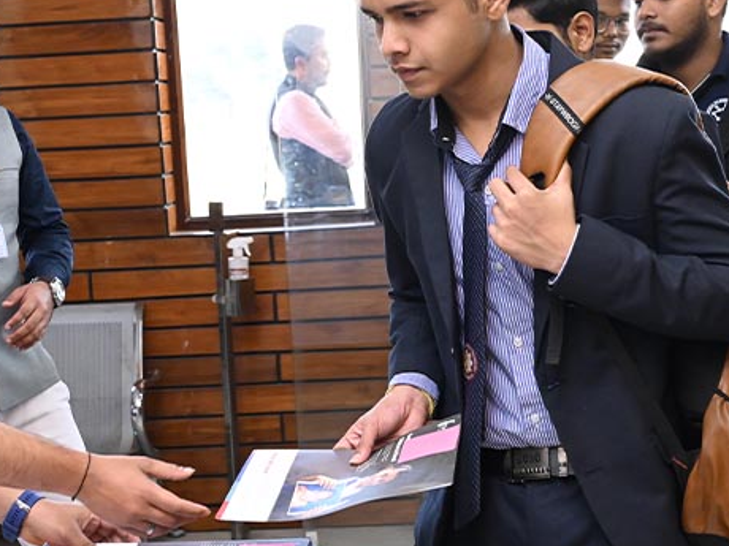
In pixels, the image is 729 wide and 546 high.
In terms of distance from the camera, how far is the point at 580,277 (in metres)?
1.56

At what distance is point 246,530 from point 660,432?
3.15 m

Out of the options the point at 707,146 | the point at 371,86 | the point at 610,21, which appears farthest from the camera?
the point at 371,86

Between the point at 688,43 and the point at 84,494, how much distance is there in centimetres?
165

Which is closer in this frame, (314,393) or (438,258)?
(438,258)

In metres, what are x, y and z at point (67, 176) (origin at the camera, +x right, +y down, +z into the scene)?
(-1.07, -0.35, 4.82)

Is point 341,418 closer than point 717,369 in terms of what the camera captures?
No

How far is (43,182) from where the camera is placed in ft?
11.3

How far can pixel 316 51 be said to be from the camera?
443cm

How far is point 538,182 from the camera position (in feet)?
5.42

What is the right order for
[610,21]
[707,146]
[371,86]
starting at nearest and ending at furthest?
[707,146]
[610,21]
[371,86]

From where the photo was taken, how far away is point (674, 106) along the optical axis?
1.65m

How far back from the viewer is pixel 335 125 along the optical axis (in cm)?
442

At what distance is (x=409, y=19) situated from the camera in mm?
1679

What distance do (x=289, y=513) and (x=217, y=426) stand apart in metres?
3.27

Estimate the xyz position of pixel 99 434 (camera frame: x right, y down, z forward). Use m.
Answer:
(-0.90, 0.55, 4.53)

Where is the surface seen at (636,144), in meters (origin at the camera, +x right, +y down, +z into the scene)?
(0.33, -0.16, 1.64)

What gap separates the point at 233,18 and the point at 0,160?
186 cm

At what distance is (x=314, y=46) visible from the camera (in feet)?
14.5

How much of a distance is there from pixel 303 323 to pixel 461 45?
286 cm

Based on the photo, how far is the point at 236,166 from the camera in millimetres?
4982

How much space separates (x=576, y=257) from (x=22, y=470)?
2.49 feet

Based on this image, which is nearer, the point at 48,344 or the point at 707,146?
the point at 707,146
